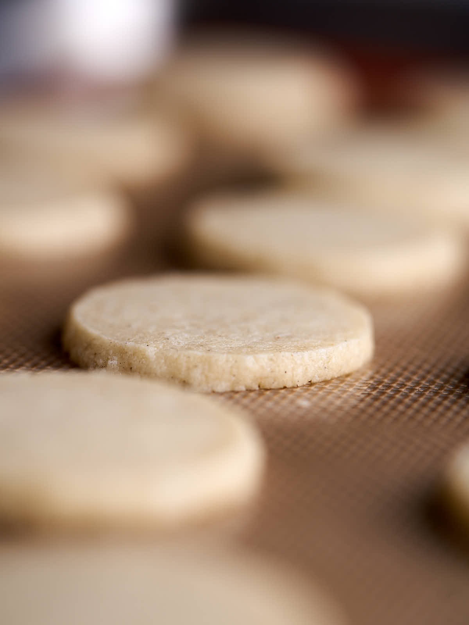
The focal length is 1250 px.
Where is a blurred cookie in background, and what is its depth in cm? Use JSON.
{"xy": [258, 90], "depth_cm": 38.8}
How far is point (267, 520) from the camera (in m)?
0.199
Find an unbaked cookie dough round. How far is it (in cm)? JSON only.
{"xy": [221, 331], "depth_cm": 22.9}
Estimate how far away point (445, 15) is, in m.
0.454
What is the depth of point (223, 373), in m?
0.222
